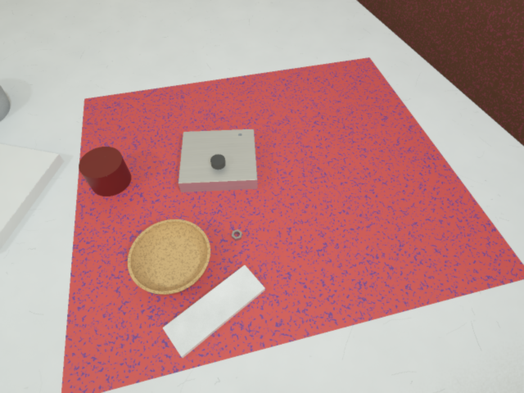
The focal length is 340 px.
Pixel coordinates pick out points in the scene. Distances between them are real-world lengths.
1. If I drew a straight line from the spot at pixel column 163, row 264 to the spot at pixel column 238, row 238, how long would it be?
3 inches
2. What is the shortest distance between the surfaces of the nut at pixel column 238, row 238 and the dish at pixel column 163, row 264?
1 inch
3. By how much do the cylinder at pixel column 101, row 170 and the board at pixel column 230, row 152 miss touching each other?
2 inches
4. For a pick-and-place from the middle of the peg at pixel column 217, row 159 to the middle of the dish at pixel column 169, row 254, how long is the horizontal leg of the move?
5 inches
